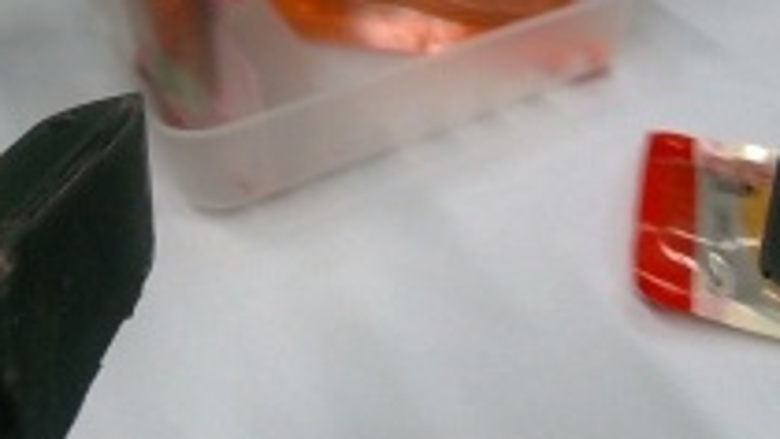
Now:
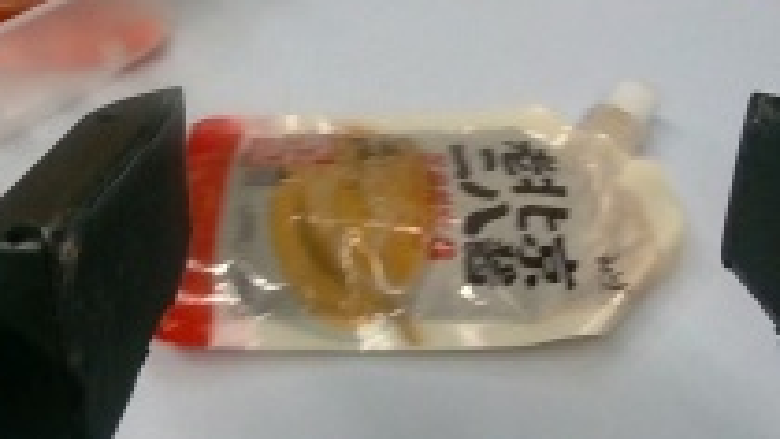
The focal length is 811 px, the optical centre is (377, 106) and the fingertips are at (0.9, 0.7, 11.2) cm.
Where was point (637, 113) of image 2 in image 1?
out of view
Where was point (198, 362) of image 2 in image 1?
[670, 323]
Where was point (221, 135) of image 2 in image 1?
[684, 147]
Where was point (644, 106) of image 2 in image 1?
out of view
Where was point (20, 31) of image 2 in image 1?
[521, 34]
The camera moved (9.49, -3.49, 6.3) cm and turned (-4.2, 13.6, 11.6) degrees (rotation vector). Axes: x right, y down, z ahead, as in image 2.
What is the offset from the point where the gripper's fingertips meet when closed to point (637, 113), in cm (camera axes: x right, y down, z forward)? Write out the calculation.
In image 1: out of view, so can't triangulate
Estimated depth ≈ 27.5 cm
Right of the camera = (x − centre x) × depth ÷ focal length = (637 − 377) × 27.5 ÷ 811 = 8.8 cm
Down from the camera = (y − centre y) × depth ÷ focal length = (113 − 106) × 27.5 ÷ 811 = 0.2 cm
Offset = (right, down, depth) − fingertips = (8.8, 0.2, 27.5) − (0.9, 0.7, 11.2) = (7.9, -0.5, 16.3) cm
Between the fingers? no
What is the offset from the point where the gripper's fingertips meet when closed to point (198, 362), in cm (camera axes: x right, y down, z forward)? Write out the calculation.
In image 1: (670, 323)
Lens distortion: small
Corrected for the turn = (670, 323) rotated by (4.2, -13.6, -11.6) degrees = (493, 210)
Parallax in x = 493 − 198 = 295 px
Pixels from centre = 493 − 377 = 116 px
Depth = (focal length × move right − pixels from centre × move ahead) ÷ parallax = (811 × 9.49 − 116 × 6.3) ÷ 295 = (7696.39 − 730.8) ÷ 295 = 6965.59 ÷ 295 = 23.6 cm
Right of the camera = (x − centre x) × depth ÷ focal length = (198 − 377) × 23.6 ÷ 811 = -5.2 cm
Down from the camera = (y − centre y) × depth ÷ focal length = (362 − 106) × 23.6 ÷ 811 = 7.4 cm
Offset = (right, down, depth) − fingertips = (-5.2, 7.4, 23.6) − (0.9, 0.7, 11.2) = (-6.1, 6.7, 12.4) cm
Between the fingers? no
